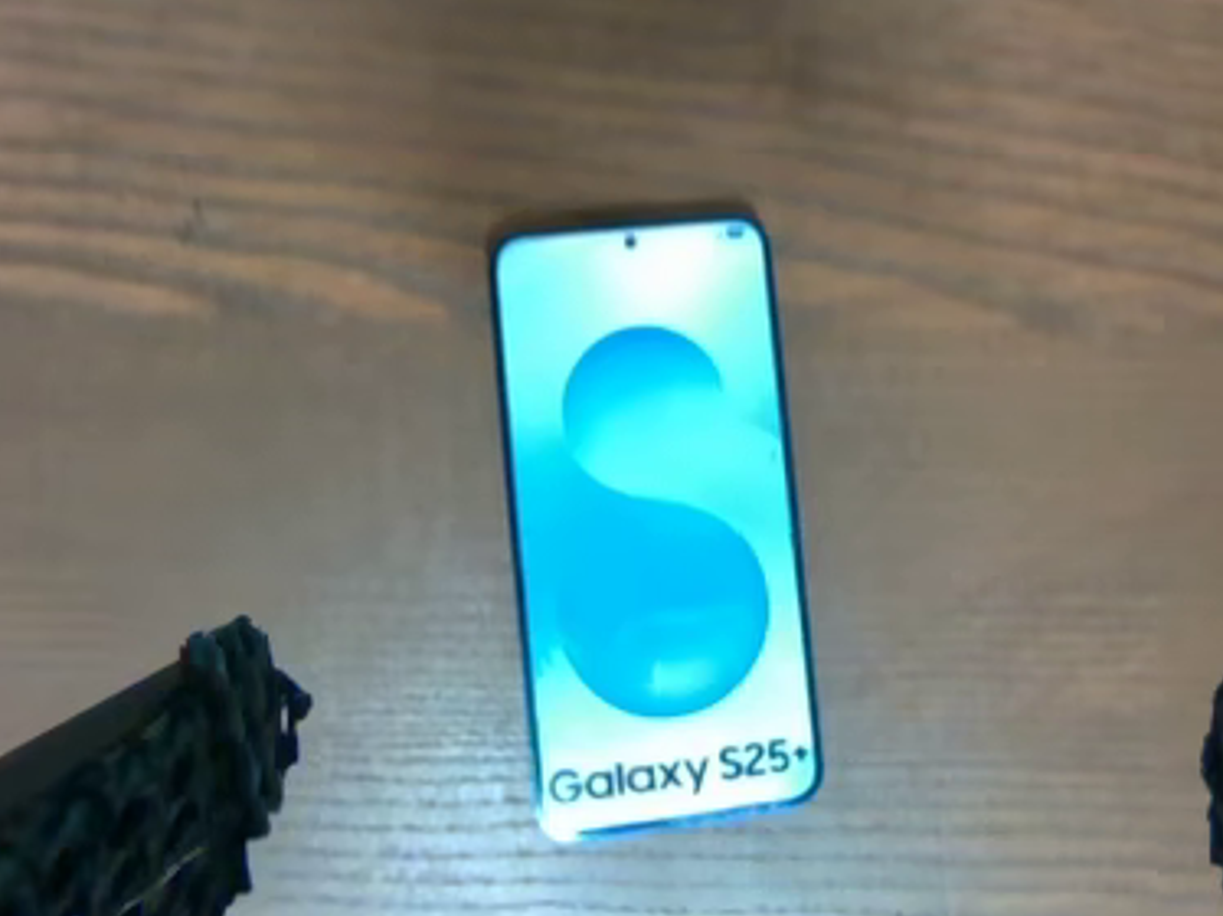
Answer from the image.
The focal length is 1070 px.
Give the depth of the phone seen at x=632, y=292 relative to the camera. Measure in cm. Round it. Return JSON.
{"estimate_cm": 28}

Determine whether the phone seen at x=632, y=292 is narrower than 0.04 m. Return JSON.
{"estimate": false}

